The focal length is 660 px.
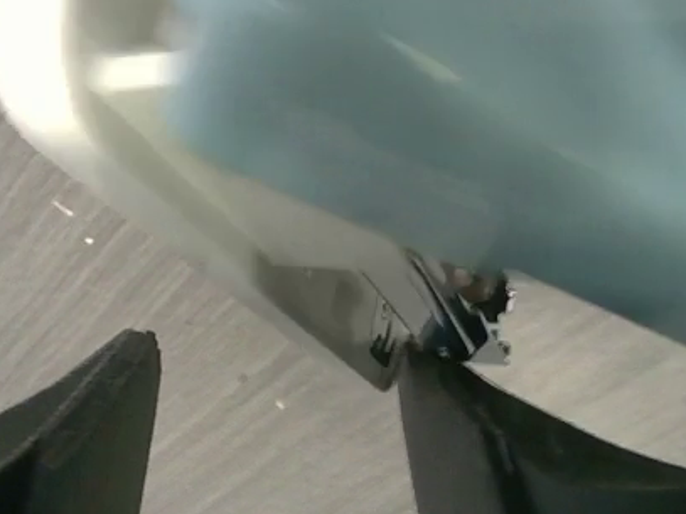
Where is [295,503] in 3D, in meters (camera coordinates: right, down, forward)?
(-0.018, 0.095, 0.253)

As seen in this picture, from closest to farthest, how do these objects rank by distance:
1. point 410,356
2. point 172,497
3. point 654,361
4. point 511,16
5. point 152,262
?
point 511,16, point 410,356, point 654,361, point 152,262, point 172,497

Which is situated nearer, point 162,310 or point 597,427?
point 597,427

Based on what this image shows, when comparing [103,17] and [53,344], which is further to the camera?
[53,344]

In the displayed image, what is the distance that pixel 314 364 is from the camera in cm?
23.6

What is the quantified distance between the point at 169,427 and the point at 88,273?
7.2cm

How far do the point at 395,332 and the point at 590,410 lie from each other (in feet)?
0.336

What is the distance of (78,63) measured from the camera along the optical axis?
6.3 centimetres

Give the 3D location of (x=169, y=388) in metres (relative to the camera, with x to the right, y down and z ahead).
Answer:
(-0.071, 0.053, 0.263)

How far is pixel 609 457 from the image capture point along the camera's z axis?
3.12 inches

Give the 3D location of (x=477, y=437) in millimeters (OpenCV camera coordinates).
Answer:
(18, 24, 89)

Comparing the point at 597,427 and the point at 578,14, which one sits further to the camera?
the point at 597,427

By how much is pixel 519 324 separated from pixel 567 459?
5.22 inches

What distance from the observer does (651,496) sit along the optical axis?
0.048 meters

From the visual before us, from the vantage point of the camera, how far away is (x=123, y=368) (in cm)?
11.4

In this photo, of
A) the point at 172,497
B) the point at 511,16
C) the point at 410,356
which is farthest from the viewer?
the point at 172,497

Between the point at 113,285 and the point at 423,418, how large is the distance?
0.587 feet

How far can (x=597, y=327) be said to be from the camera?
0.200 meters

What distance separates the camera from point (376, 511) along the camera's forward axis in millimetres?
241

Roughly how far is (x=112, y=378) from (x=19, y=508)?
0.041m

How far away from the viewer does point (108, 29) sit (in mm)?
66

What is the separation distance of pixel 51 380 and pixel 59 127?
25.6 centimetres

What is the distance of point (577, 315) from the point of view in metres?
0.201
